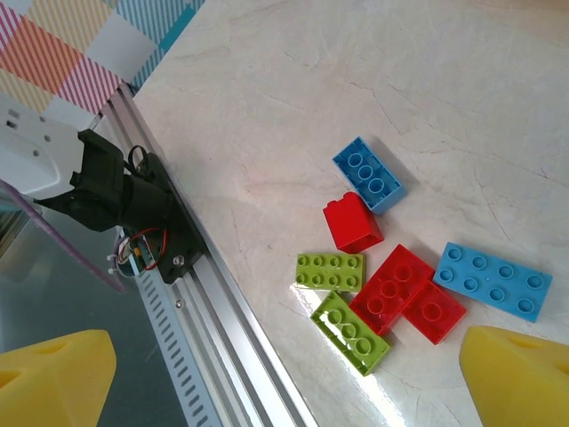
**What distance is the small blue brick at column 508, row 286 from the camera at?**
~22.3 centimetres

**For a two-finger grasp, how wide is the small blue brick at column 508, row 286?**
~3.1 centimetres

